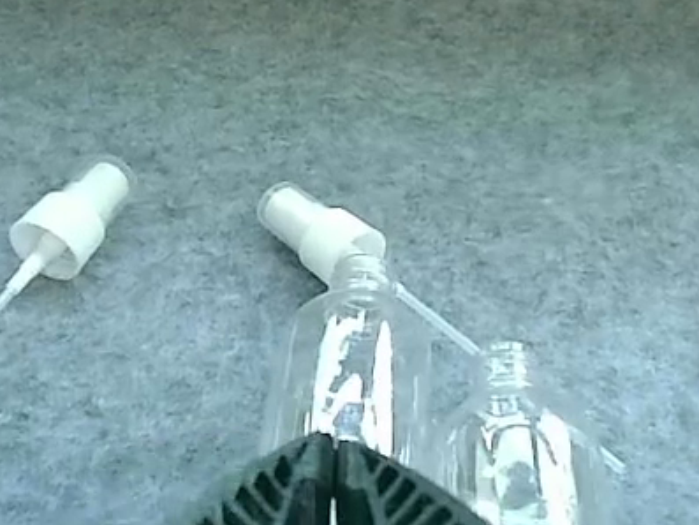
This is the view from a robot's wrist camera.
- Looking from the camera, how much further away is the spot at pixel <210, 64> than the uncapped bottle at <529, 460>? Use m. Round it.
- roughly 0.16 meters
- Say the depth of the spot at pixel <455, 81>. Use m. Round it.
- roughly 0.34 meters
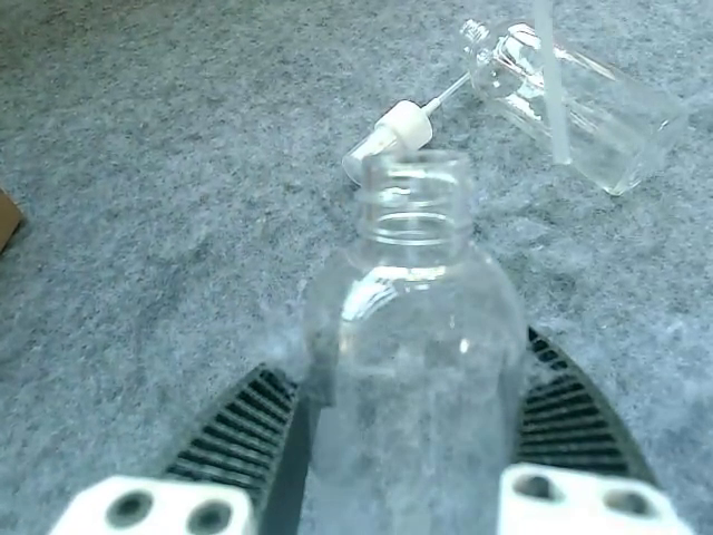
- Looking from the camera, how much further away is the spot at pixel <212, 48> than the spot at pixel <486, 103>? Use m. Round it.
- roughly 0.04 meters
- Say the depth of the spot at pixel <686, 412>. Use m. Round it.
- roughly 0.17 meters
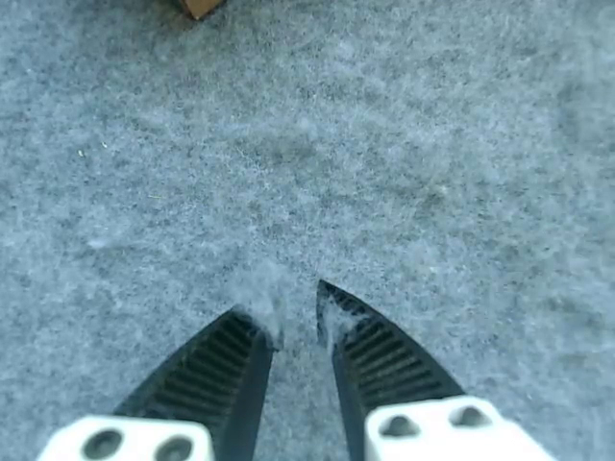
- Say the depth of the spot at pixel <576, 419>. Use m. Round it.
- roughly 0.12 meters
